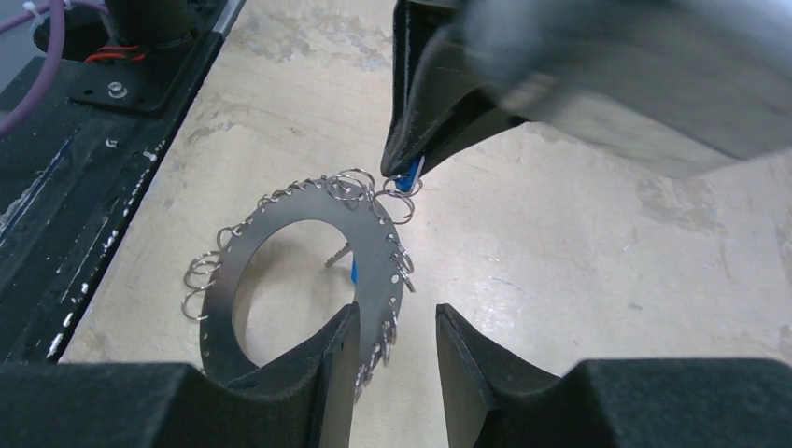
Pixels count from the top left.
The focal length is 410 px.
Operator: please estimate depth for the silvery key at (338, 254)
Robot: 285mm
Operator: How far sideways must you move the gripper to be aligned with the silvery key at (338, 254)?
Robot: left by 43mm
